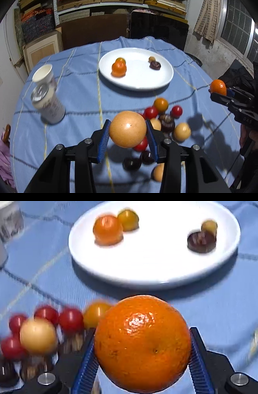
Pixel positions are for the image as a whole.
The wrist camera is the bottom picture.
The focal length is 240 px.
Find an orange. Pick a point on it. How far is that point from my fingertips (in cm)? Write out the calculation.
Where the fingertips would meet: at (146, 339), depth ≈ 12.9 cm
Orange: at (143, 343), depth ≈ 9.2 cm
Ahead = object depth - fingertip depth = 9.2 - 12.9 = -3.7 cm
Right of the fingertips ≈ -0.2 cm
Down from the fingertips ≈ -0.9 cm
Distance = √(ahead² + right² + down²) = √((-3.7)² + (-0.2)² + (-0.9)²) = 3.8 cm
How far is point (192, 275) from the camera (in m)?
0.263
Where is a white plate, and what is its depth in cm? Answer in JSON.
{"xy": [154, 265], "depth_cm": 32.7}
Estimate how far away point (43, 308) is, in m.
0.256
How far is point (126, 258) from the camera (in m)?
0.345
